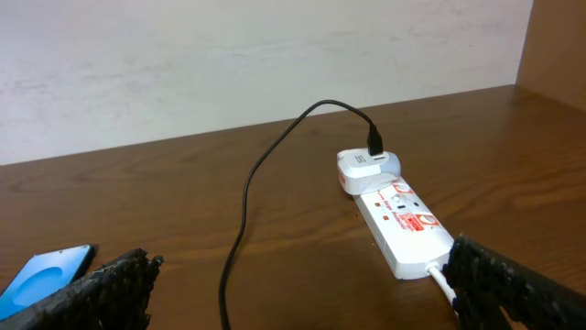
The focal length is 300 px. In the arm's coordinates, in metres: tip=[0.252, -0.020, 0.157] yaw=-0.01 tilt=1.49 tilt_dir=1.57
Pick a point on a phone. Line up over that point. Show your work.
Phone: pixel (53, 269)
Where the gripper would land: below the image
Offset right in the image ≈ -0.283 m
Offset up in the image ≈ 0.162 m
Image right, in the arm's axes = (cos(yaw), sin(yaw)) = (cos(-0.01), sin(-0.01)) = (1.000, -0.010)
Image up, in the arm's axes = (-sin(yaw), cos(yaw)) = (0.010, 1.000)
Move = offset right × image right + offset up × image up = -0.283 × (1.000, -0.010) + 0.162 × (0.010, 1.000) = (-0.281, 0.165) m
Goal = tip + move = (0.252, -0.020) + (-0.281, 0.165) = (-0.029, 0.145) m
Length of the move = √((-0.281)² + 0.165²) = 0.326 m
Lined up to begin with (within 0.02 m)? 0.326 ≥ 0.02, so no
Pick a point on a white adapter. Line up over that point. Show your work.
White adapter: pixel (414, 239)
Where the gripper would land: below the image
Offset right in the image ≈ 0.102 m
Offset up in the image ≈ 0.144 m
Image right, in the arm's axes = (cos(yaw), sin(yaw)) = (cos(-0.01), sin(-0.01)) = (1.000, -0.010)
Image up, in the arm's axes = (-sin(yaw), cos(yaw)) = (0.010, 1.000)
Move = offset right × image right + offset up × image up = 0.102 × (1.000, -0.010) + 0.144 × (0.010, 1.000) = (0.103, 0.143) m
Goal = tip + move = (0.252, -0.020) + (0.103, 0.143) = (0.355, 0.123) m
Length of the move = √(0.103² + 0.143²) = 0.176 m
Lined up to begin with (within 0.02 m)? 0.176 ≥ 0.02, so no
